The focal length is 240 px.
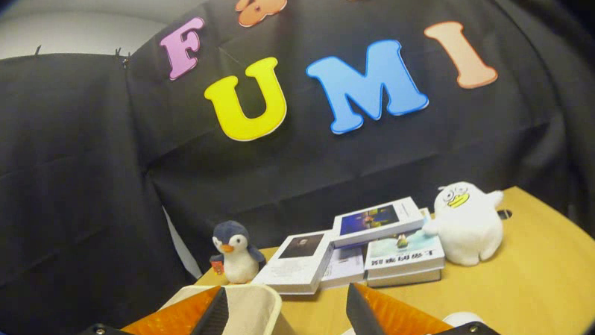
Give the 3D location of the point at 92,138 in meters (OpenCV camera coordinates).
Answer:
(-0.896, -0.181, 0.794)

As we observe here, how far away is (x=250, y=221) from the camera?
38.52 inches

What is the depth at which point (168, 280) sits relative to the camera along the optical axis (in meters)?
0.934

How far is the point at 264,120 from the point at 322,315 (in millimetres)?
752

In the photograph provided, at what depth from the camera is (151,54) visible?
0.991 meters

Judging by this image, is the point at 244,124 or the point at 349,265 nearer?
the point at 349,265

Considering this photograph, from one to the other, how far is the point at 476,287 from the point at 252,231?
85.9 cm

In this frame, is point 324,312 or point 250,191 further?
point 250,191

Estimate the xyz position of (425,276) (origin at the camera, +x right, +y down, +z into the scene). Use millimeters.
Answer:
(257, 237, 390)

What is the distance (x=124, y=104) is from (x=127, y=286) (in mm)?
1005

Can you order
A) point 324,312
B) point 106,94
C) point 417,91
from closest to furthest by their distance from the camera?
point 324,312 < point 417,91 < point 106,94

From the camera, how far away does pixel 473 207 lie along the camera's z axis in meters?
0.395

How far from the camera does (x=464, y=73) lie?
0.636 meters

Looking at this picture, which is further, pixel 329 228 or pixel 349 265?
pixel 329 228

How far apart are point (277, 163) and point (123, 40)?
1631 millimetres

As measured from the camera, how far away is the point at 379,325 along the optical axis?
86 mm

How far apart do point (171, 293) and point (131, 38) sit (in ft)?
6.446

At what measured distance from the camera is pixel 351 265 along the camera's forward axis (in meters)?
0.517

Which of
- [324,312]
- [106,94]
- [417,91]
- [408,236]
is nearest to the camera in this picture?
[324,312]

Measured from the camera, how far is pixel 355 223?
2.024ft

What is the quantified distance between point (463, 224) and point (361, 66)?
2.119 ft

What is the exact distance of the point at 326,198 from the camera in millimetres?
885

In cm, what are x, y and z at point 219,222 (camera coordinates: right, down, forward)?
(-34.4, 27.5, 101.6)
